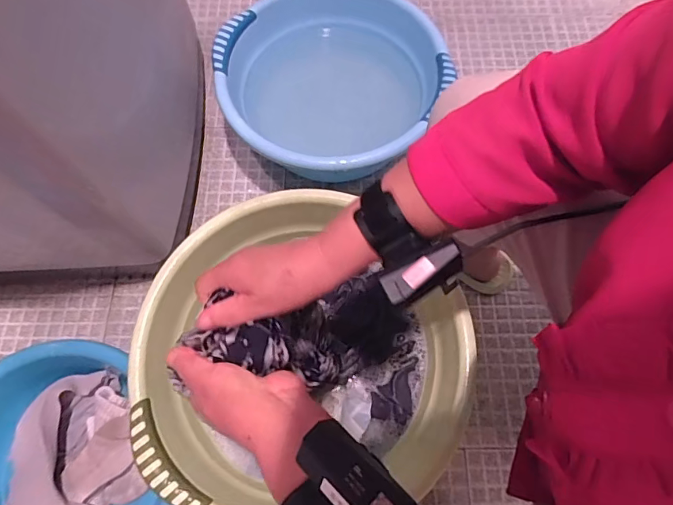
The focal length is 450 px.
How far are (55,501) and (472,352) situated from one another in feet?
1.87

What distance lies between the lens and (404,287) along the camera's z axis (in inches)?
13.82

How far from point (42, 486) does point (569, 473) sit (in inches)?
25.70

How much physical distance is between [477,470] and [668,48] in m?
0.65

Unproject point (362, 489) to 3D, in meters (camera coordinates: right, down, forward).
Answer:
(0.015, 0.131, 0.259)

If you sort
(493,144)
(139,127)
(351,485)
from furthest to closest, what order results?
(139,127)
(493,144)
(351,485)

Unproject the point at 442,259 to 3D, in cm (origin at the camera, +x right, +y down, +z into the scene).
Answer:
(8.3, 0.5, 35.2)

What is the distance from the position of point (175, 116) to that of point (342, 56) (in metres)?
0.37

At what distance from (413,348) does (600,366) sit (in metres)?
0.47

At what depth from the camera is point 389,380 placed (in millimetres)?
676

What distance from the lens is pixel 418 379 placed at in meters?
0.68

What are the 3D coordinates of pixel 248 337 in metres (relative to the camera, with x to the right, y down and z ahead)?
(-0.072, 0.069, 0.380)

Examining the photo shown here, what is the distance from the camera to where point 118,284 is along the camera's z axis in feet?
2.67

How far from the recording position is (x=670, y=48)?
8.93 inches

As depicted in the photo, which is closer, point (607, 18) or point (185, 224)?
point (185, 224)

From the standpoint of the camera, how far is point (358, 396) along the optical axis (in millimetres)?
665

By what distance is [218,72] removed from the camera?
2.476 ft

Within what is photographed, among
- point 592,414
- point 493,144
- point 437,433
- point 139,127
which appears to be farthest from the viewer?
point 139,127

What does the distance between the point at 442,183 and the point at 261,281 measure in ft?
0.54

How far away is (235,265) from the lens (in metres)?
0.38

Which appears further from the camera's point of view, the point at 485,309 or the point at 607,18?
the point at 607,18

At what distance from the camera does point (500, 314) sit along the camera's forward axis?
0.78m

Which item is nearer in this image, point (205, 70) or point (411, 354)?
point (411, 354)
